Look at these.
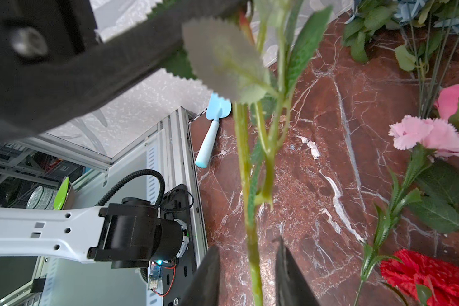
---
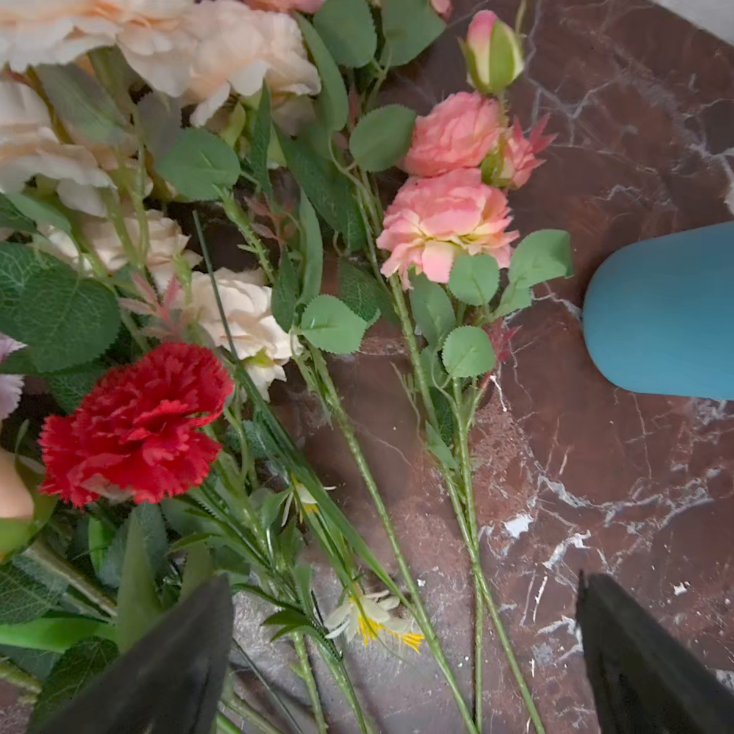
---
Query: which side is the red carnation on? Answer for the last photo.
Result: Left.
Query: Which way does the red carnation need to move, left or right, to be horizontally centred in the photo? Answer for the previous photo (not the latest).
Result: Left.
